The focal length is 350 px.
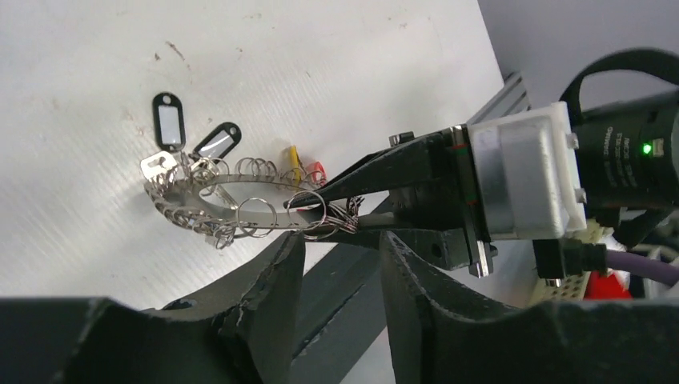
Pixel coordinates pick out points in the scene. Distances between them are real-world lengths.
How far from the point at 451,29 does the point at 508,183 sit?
0.465m

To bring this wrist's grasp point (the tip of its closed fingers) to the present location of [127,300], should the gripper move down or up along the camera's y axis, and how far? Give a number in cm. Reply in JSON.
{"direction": "down", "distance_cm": 6.1}

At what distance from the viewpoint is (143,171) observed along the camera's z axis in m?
0.269

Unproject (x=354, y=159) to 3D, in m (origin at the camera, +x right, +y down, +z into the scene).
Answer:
(0.011, -0.040, 0.392)

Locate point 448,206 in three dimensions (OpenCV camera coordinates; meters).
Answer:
(0.054, 0.006, 0.180)

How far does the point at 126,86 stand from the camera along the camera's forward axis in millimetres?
264

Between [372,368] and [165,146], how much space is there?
0.326 metres

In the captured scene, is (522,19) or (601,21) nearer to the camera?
(601,21)

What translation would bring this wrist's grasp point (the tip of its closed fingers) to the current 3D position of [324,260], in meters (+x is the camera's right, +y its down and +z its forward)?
(-0.019, 0.051, 0.220)

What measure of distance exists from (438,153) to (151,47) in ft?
0.804

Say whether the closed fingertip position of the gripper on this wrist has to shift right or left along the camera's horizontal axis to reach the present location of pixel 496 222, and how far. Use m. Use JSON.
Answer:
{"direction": "right", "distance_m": 0.057}

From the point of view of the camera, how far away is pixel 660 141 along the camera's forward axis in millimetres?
142

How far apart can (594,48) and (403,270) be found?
63.3 centimetres

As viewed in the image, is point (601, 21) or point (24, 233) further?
point (601, 21)

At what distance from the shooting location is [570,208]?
0.392 ft

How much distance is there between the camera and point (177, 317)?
6.3 centimetres

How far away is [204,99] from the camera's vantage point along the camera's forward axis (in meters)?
0.299

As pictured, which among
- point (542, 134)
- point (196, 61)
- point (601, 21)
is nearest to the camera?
point (542, 134)

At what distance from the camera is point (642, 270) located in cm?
12.7

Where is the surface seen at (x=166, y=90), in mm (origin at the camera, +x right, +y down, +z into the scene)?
(-145, -85, 280)

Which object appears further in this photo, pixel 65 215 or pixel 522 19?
pixel 522 19

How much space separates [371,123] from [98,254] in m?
0.293

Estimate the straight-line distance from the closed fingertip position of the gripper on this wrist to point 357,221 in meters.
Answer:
0.074

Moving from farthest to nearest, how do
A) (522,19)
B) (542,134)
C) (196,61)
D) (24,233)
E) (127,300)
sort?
(522,19) > (196,61) > (127,300) > (24,233) > (542,134)

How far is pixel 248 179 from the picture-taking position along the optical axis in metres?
0.311

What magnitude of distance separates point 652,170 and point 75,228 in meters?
0.336

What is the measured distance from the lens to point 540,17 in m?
0.557
